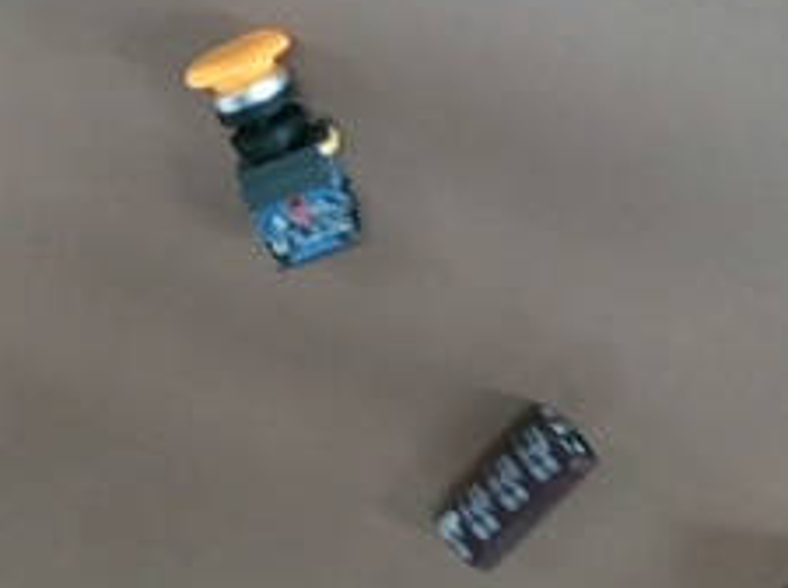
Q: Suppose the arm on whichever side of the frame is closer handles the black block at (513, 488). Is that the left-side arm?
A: No
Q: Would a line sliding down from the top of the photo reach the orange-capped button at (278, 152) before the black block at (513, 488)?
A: Yes
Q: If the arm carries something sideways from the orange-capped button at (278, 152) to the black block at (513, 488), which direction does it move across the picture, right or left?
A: Right
